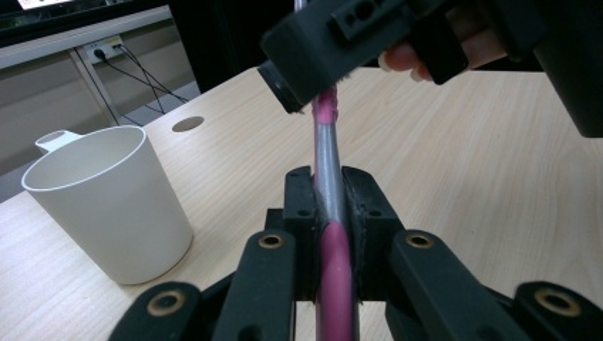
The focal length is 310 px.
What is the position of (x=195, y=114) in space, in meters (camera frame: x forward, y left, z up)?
(0.490, 0.166, 0.088)

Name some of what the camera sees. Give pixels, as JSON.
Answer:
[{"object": "pink-and-grey toothbrush", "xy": [326, 152]}]

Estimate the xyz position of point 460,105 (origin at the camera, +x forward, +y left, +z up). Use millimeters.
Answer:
(362, -189, 76)

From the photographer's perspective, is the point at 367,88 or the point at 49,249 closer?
the point at 49,249

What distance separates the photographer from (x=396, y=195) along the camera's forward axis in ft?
0.838

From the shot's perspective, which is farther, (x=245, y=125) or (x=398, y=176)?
(x=245, y=125)

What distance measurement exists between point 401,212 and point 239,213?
0.136 m

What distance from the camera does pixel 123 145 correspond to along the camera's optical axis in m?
0.230

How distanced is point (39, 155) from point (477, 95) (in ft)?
4.437

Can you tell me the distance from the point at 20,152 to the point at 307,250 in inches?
53.90

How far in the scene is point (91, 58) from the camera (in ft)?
3.659

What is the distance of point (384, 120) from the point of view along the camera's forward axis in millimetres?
365

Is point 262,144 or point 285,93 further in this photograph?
point 262,144

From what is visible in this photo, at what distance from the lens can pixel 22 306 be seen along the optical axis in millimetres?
227

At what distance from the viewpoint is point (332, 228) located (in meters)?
0.079

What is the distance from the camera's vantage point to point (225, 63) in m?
1.174

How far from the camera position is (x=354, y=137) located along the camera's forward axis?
1.128 feet

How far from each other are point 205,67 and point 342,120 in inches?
37.48
